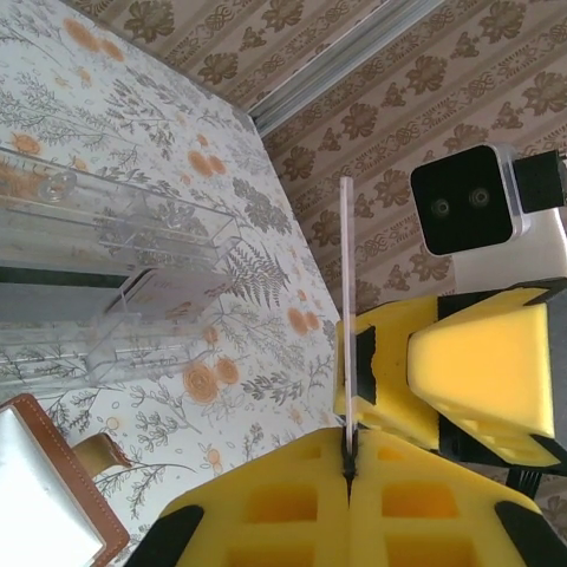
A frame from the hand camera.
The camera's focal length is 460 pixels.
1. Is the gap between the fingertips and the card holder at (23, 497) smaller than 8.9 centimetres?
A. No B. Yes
A
